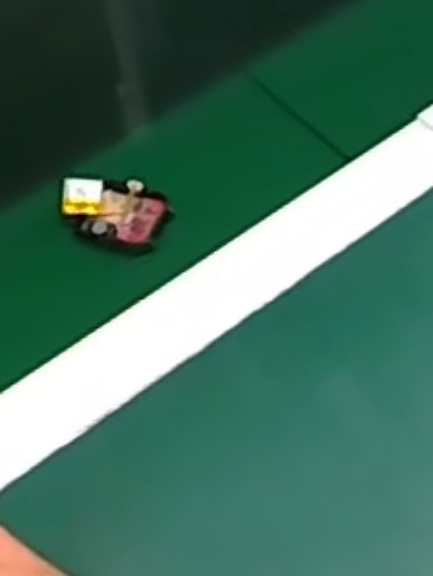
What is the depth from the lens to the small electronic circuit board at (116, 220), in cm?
56.7
